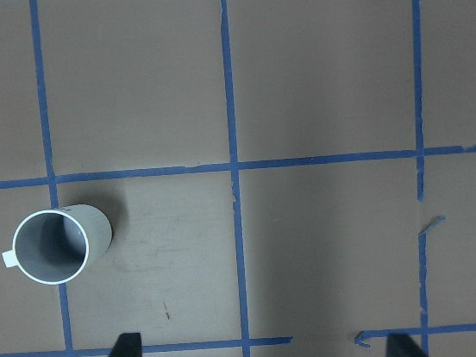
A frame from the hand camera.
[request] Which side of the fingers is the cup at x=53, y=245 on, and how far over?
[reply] Roughly 239 millimetres to the left.
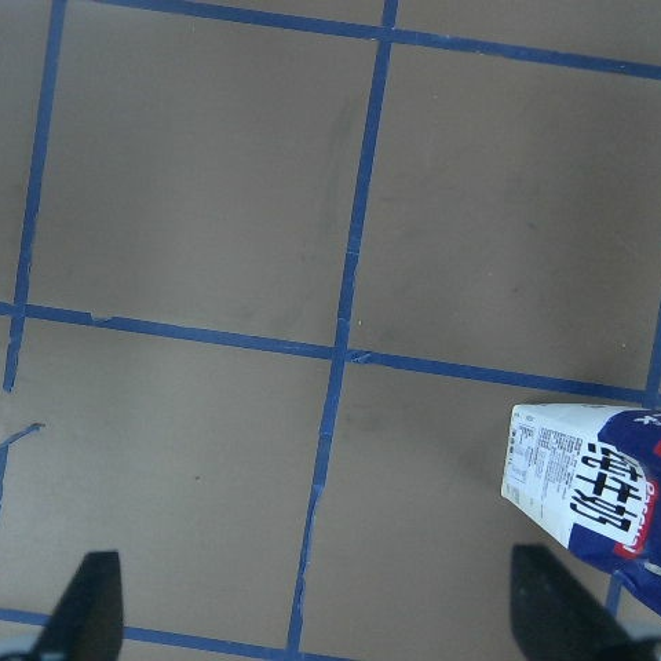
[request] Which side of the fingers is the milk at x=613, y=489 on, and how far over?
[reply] Roughly 185 millimetres to the right.
